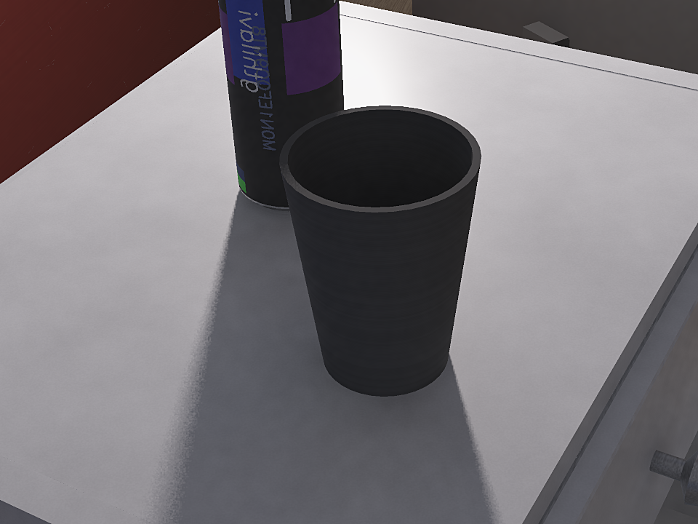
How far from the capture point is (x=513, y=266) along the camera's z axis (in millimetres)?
538

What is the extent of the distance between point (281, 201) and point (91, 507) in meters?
0.189

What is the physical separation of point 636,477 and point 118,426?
22.3cm

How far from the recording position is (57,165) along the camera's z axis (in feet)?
2.035

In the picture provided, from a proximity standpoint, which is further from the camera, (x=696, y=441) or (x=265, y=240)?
(x=696, y=441)

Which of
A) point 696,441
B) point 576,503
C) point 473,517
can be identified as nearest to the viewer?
point 473,517

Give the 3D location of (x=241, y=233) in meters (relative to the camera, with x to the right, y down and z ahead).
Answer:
(-0.050, -0.013, 0.565)

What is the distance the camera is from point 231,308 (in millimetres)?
521

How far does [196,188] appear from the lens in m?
0.598

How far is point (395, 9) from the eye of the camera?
4.282 meters

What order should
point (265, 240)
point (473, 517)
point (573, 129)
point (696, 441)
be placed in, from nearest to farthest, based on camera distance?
point (473, 517) → point (265, 240) → point (573, 129) → point (696, 441)

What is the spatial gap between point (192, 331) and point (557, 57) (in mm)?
296

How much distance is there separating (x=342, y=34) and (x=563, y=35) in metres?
0.786

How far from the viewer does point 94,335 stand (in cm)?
51.1

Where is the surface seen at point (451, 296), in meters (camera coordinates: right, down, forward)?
(0.038, 0.013, 0.455)

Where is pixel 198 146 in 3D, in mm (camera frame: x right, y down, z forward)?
(-77, -59, 630)

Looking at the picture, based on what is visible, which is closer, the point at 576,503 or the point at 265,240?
the point at 576,503

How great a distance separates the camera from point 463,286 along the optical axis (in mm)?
527

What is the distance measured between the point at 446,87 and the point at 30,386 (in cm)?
29.5

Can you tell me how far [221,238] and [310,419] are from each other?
0.129 metres

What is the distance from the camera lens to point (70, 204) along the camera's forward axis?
0.591 meters

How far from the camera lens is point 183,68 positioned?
70.1 centimetres

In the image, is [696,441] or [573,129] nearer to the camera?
[573,129]
